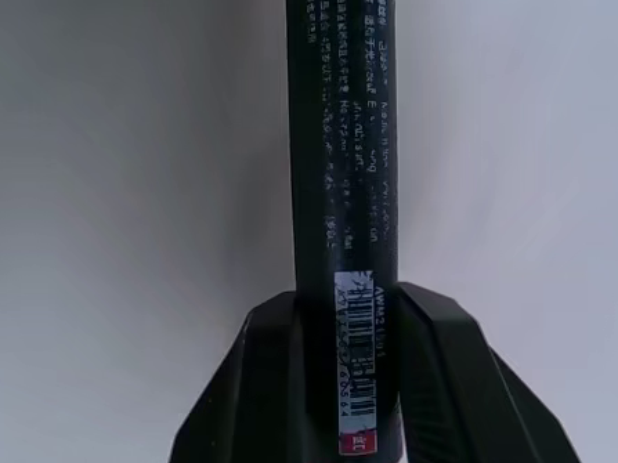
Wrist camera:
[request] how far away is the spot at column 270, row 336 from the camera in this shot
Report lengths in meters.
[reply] 0.075 meters.
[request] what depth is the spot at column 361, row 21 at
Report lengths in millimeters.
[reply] 79 millimeters.
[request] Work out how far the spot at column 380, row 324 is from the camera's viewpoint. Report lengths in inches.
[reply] 3.3 inches.
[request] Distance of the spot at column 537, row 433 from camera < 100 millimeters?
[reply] Yes.
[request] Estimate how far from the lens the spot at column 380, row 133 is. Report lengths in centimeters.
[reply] 8.3 centimeters.
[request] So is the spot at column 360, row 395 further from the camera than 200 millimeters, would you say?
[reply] No.
